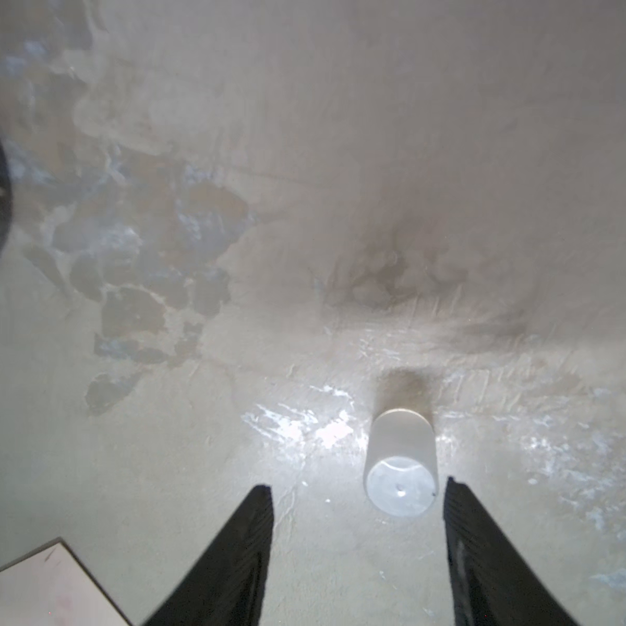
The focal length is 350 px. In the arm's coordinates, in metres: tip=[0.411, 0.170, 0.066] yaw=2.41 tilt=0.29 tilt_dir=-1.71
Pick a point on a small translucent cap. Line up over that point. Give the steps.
Small translucent cap: at (400, 466)
Going straight down, the gripper lands at: (368, 451)
Error right in the image ≈ 0.011 m
Error up in the image ≈ -0.001 m
Image right, in the arm's axes = (cos(yaw), sin(yaw)) = (cos(2.41), sin(2.41)) = (-0.744, 0.668)
Image up, in the arm's axes = (-sin(yaw), cos(yaw)) = (-0.668, -0.744)
Move = error right · image right + error up · image up = 0.011 · (-0.744, 0.668) + (-0.001) · (-0.668, -0.744) = (-0.008, 0.008) m
Target = tip + move = (0.411, 0.170) + (-0.008, 0.008) = (0.403, 0.178) m
Distance to move = √((-0.008)² + 0.008²) = 0.011 m
Lined up before moving (within 0.02 m)? 0.011 < 0.02, so yes
